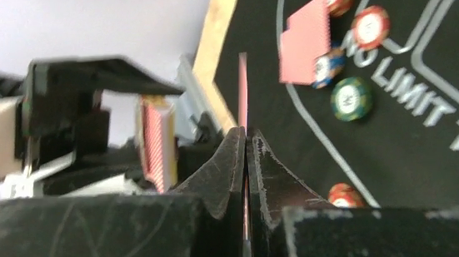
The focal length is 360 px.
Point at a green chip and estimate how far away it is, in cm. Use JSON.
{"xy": [352, 100], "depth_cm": 33.6}
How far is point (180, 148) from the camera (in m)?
0.58
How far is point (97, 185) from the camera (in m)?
0.32
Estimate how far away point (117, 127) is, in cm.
87.9
